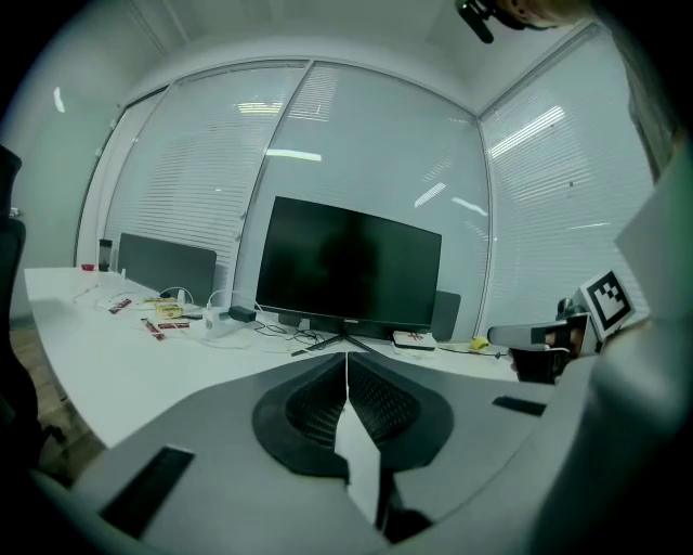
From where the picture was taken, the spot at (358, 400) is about 0.095 m away.
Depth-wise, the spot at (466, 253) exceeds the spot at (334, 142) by 0.099 m.
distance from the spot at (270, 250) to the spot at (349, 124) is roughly 0.759 m
